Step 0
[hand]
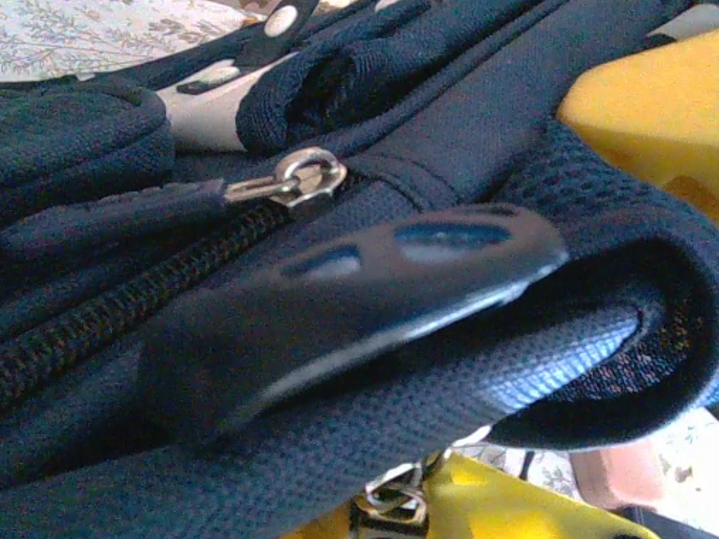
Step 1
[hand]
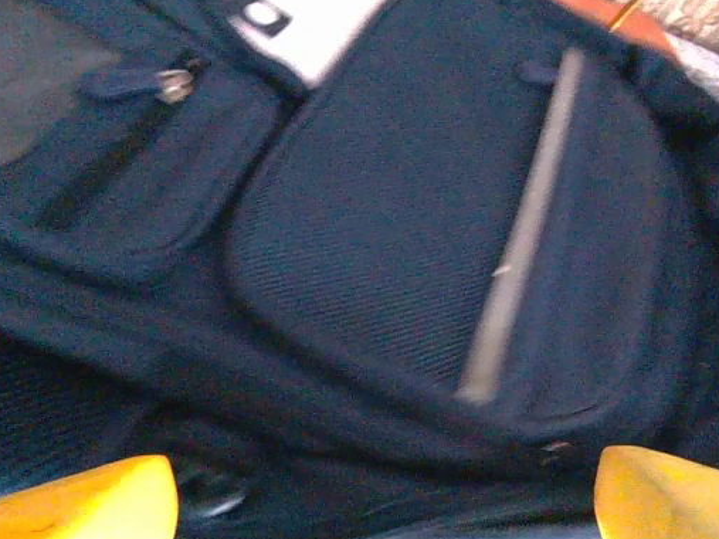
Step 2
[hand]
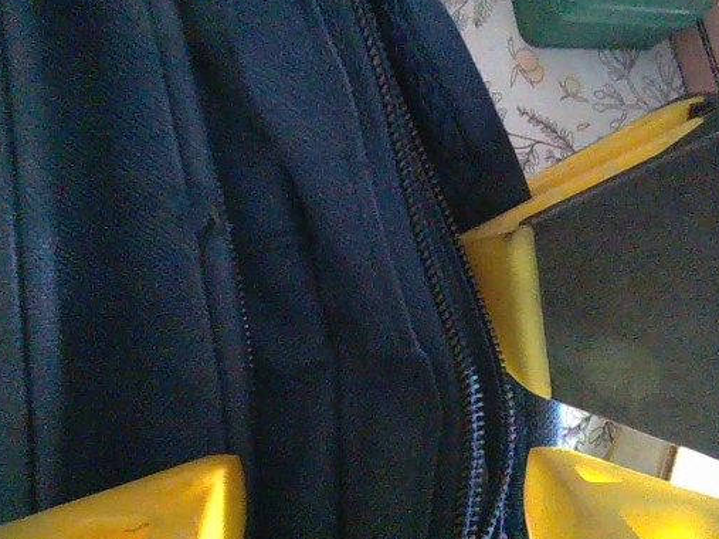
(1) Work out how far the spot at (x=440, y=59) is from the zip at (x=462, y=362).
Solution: 0.062 metres
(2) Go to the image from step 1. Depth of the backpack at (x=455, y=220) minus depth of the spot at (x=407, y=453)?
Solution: 0.060 metres
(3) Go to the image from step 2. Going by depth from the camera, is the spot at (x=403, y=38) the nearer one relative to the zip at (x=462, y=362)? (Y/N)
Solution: N
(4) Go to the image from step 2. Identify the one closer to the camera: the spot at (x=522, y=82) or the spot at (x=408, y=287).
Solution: the spot at (x=408, y=287)
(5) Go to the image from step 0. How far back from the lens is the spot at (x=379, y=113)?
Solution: 0.101 metres
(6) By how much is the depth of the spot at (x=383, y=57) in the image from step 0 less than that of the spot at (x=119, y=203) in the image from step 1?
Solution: 0.081 metres
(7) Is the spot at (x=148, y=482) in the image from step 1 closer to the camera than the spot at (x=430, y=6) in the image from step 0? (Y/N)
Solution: Y
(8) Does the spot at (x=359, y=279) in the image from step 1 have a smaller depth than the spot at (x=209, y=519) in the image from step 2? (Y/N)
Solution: N
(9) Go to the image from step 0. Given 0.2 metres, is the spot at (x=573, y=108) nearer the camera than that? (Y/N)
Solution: Y
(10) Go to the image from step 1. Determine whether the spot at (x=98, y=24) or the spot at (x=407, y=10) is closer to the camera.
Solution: the spot at (x=98, y=24)
